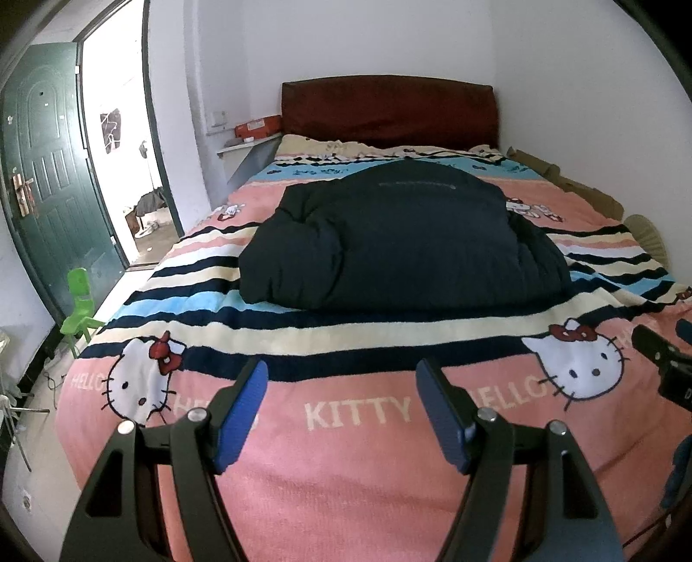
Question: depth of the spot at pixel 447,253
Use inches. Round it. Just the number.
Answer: 12

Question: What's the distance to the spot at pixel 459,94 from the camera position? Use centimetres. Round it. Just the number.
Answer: 127

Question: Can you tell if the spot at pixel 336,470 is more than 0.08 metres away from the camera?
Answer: Yes

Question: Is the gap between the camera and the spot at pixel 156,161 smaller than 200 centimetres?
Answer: Yes

